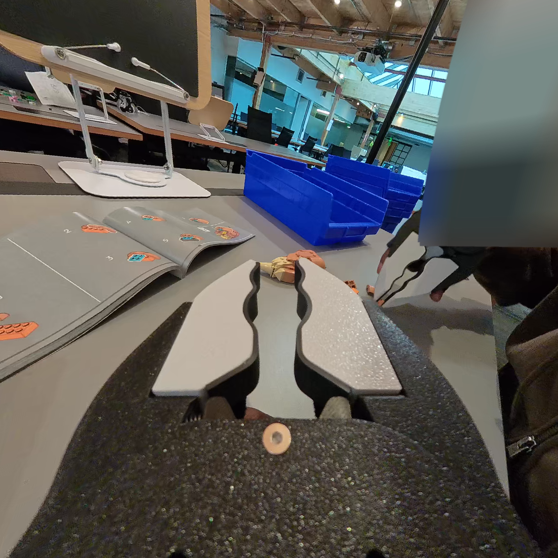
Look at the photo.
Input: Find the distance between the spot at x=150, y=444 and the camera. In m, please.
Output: Around 0.049 m.
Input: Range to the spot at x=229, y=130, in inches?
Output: I'd estimate 184.2 in.
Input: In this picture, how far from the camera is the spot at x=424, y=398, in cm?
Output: I'd estimate 6.1 cm.
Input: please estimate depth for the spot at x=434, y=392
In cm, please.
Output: Its depth is about 6.2 cm.
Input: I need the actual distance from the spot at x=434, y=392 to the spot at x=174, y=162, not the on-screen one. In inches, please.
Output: About 93.5 in apart.
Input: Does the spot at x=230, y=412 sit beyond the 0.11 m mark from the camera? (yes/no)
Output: no
